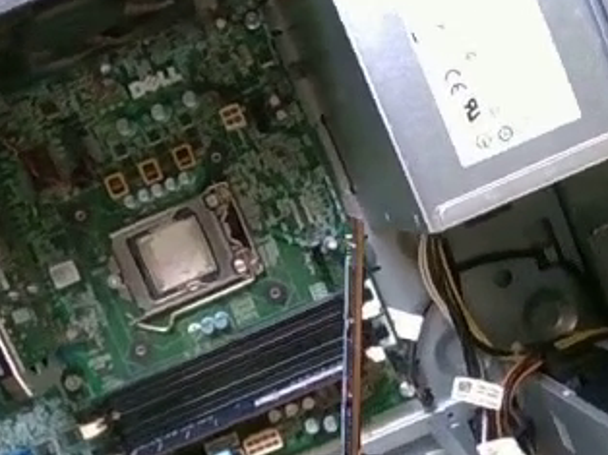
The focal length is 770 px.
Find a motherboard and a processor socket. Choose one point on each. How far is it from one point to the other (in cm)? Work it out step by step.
Motherboard: pixel (93, 254), depth ~ 39.0 cm
Processor socket: pixel (184, 254), depth ~ 38.6 cm
Difference in the image plane ~ 4.7 cm
Depth difference = 39.0 - 38.6 = 0.4 cm
Total distance = sqrt(difference in the image plane**2 + depth difference**2) = sqrt(4.7**2 + 0.4**2) = 4.7 cm
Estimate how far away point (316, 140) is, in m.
0.39
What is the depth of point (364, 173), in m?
0.34
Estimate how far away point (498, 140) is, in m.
0.25
